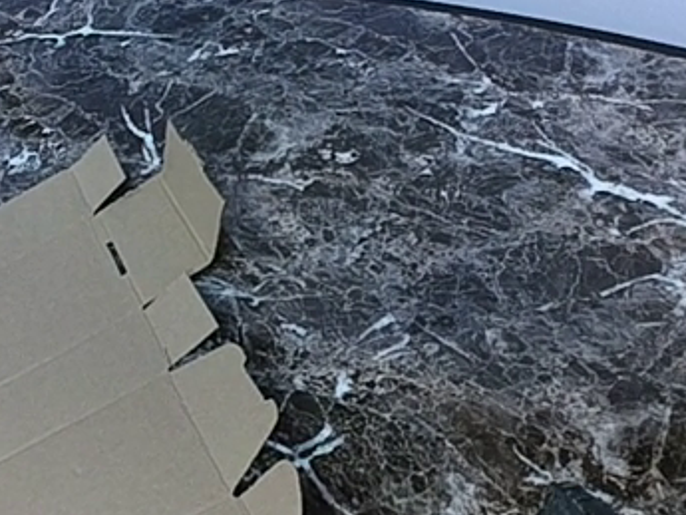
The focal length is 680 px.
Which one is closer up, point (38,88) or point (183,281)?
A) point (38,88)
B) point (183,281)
B
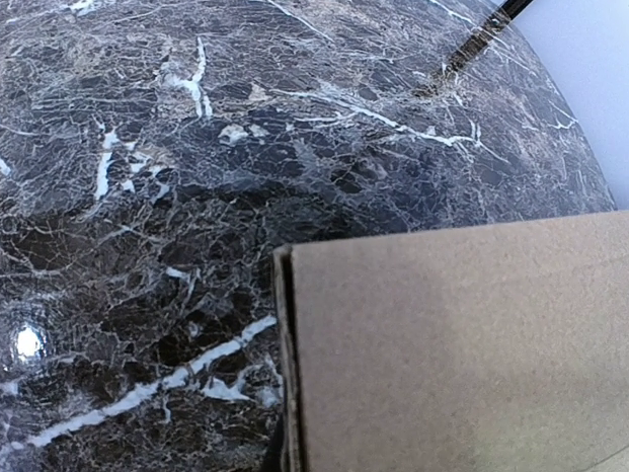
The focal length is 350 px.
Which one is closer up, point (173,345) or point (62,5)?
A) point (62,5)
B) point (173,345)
B
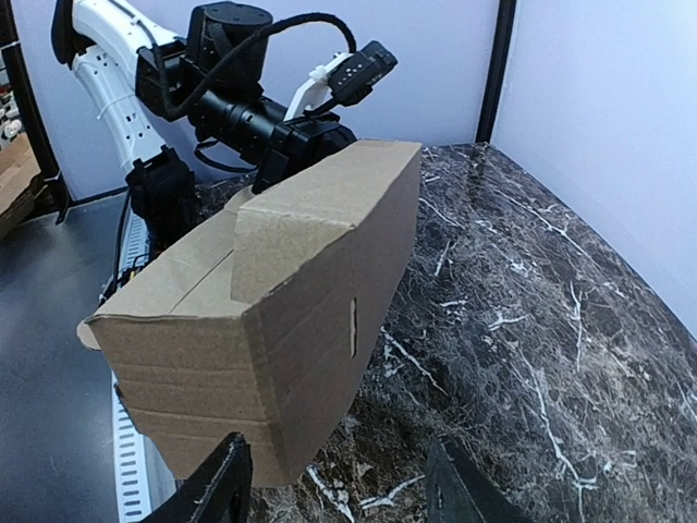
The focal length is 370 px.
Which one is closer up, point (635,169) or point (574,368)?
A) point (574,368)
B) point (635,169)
A
